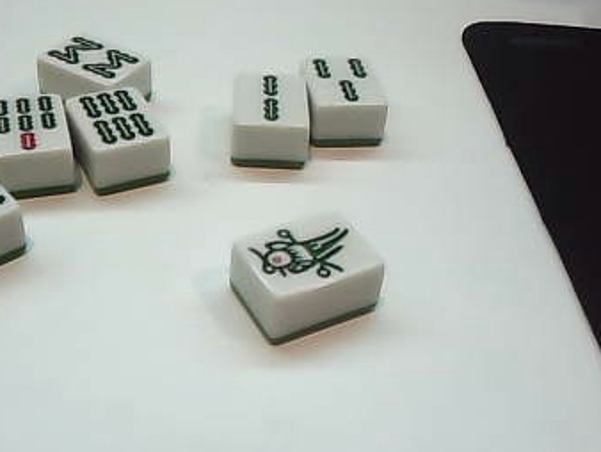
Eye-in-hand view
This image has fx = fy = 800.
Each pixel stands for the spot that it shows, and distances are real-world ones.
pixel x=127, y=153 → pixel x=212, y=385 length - 105 mm
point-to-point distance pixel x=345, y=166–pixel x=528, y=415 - 133 mm
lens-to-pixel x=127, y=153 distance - 310 mm
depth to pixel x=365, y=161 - 354 mm
